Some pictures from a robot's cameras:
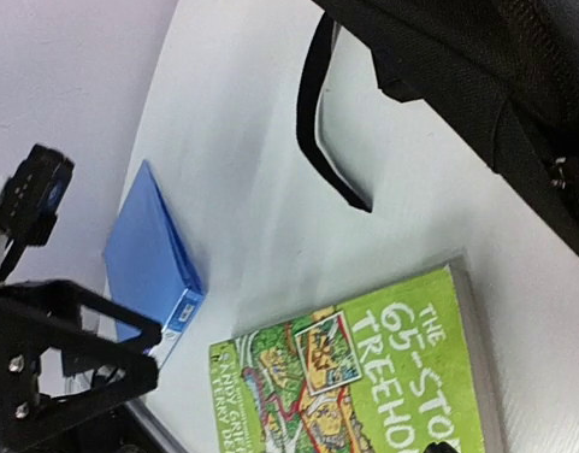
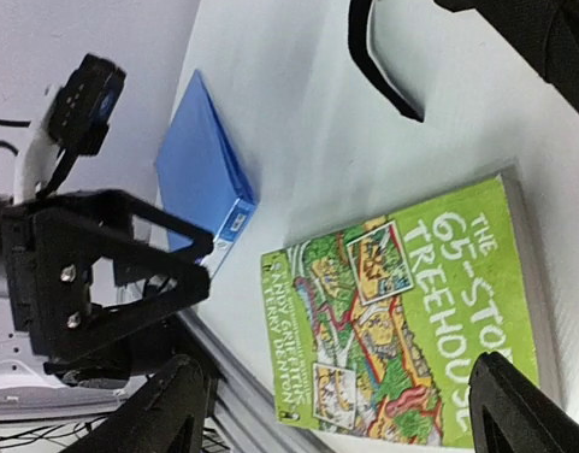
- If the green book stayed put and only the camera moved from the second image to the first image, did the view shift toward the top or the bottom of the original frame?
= the top
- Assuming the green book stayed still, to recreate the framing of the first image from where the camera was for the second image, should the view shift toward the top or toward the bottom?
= toward the top
